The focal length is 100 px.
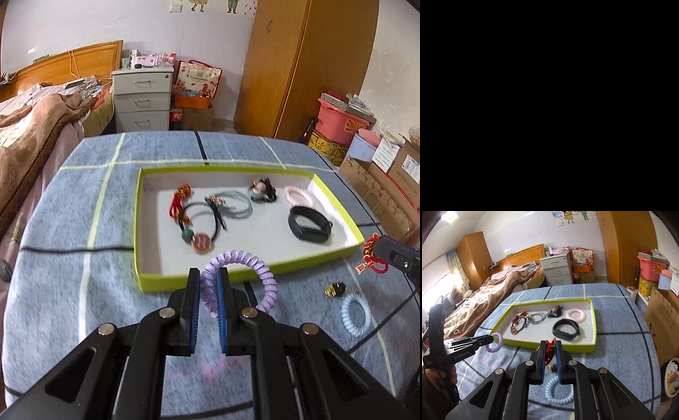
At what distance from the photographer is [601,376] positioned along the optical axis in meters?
0.06

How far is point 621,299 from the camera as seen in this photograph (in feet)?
0.88

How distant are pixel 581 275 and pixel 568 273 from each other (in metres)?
0.30

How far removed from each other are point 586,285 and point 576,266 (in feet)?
4.03

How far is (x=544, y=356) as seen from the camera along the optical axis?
0.09 m

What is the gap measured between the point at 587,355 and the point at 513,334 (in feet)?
0.66

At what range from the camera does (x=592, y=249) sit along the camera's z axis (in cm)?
123.8

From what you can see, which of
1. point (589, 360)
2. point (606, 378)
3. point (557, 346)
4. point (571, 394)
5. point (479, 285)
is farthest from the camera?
point (479, 285)

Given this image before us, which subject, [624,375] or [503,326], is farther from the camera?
[503,326]

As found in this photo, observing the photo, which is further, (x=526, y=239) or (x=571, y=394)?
(x=526, y=239)

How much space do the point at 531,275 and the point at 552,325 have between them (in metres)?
1.12

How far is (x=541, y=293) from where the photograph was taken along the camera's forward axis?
42.8 cm

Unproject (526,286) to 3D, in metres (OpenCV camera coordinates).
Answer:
(-0.258, -0.372, 1.065)

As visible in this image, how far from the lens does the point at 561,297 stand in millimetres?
362

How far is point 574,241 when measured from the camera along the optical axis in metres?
1.24

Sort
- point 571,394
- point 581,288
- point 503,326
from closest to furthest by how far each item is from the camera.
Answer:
point 571,394, point 503,326, point 581,288

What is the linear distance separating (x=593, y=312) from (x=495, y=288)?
4.207 feet

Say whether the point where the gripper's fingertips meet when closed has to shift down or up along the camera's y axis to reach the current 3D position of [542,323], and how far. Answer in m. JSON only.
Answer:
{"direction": "up", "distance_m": 0.024}

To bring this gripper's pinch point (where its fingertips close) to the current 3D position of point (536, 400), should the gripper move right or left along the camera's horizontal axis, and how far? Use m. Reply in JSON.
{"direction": "left", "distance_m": 0.024}

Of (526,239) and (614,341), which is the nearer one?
(614,341)

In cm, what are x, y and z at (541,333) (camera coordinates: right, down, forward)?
(-2.0, 3.7, 24.7)

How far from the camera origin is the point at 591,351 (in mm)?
170

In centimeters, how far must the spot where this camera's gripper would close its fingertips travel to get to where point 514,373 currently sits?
7.1

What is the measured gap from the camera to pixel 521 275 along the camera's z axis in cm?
124.1

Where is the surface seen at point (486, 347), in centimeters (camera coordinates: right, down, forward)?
(-14.0, 6.2, 17.9)

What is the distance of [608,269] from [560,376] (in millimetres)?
1584

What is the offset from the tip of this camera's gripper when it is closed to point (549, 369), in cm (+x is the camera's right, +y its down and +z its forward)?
(-0.2, 6.0, 4.4)
